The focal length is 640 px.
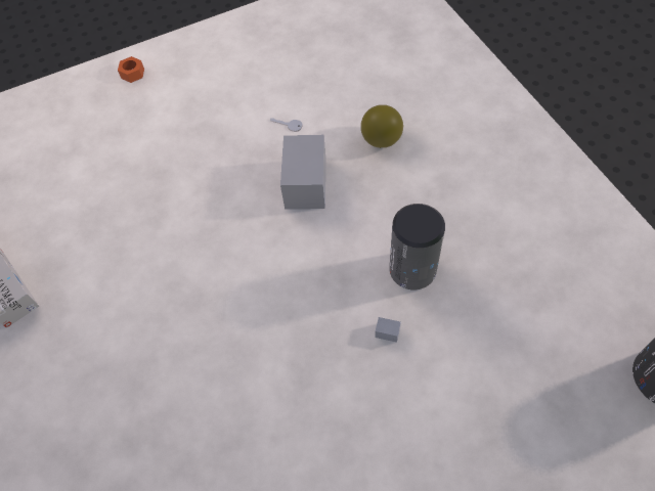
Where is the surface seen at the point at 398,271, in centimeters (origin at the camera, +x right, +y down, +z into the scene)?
(9.5, 3.5, 85.9)

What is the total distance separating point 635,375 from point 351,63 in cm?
67.0

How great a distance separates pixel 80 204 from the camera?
993mm

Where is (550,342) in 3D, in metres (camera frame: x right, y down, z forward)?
(0.291, 0.127, 0.840)

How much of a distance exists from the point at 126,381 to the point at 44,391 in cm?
10.7

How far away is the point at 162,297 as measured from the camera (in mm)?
903

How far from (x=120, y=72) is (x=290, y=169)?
402 mm

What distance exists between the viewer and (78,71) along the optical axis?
1145mm

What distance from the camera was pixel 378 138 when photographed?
0.98 meters

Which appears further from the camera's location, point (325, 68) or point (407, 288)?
point (325, 68)

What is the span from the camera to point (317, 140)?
0.96 metres

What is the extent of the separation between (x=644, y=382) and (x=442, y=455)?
0.857 feet

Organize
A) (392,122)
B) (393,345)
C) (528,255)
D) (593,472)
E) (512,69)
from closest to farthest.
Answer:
(593,472)
(393,345)
(528,255)
(392,122)
(512,69)

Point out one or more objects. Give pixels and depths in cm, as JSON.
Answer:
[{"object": "nut", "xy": [131, 70], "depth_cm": 111.0}, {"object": "can", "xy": [416, 246], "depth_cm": 78.7}, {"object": "block", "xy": [303, 172], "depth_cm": 92.7}, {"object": "ball", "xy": [382, 126], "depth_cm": 96.8}]

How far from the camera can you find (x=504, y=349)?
0.84 metres

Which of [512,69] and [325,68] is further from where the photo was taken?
[512,69]

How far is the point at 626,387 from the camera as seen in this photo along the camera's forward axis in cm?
80.5

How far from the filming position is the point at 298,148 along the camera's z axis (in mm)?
950
